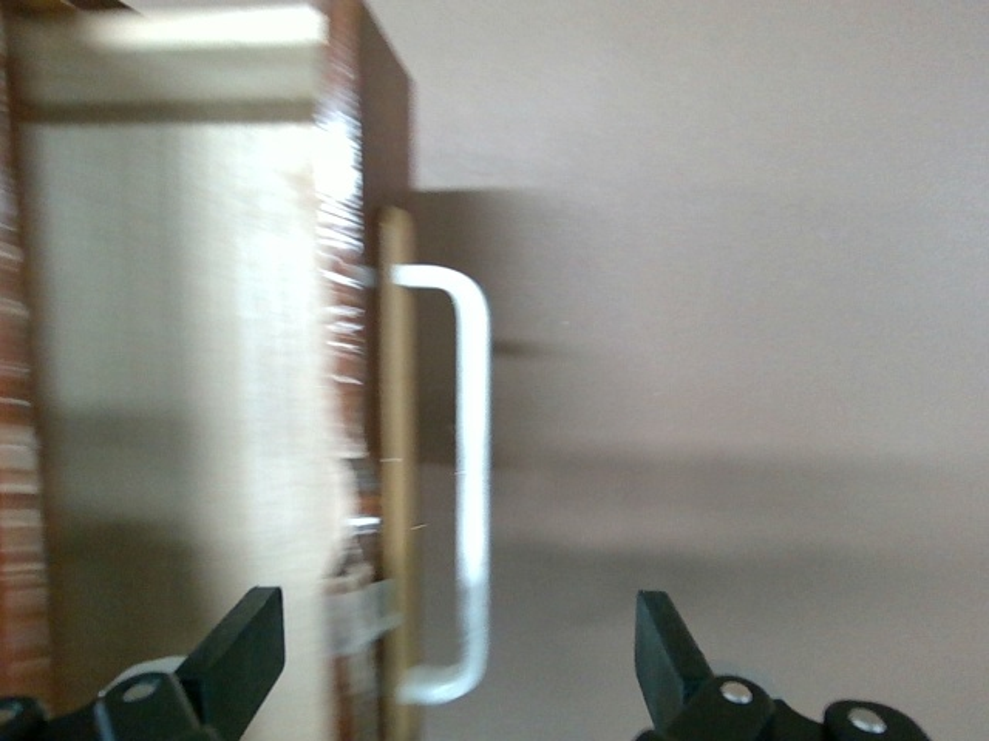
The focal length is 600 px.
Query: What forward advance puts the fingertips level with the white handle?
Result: 5.9 cm
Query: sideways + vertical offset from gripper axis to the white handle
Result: left by 0.8 cm / down by 6.3 cm
